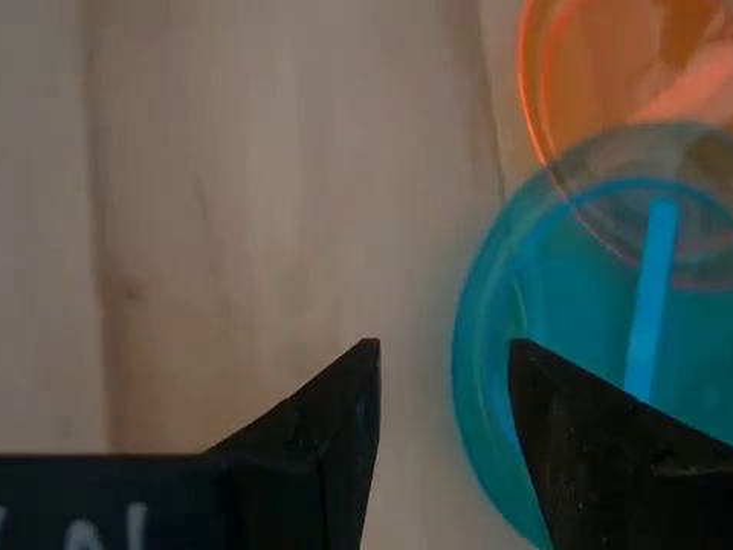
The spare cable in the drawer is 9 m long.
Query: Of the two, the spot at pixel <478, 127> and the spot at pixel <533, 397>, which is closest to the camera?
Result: Going with the spot at pixel <533, 397>.
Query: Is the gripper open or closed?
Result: It's open.
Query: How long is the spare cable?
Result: 9 m
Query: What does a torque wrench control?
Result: How tightly a fastener is turned
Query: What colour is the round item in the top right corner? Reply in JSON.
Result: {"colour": "orange"}
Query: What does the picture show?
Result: A dark two-fingered gripper is above a pale wooden surface, with overlapping translucent blue and orange round items at the right.
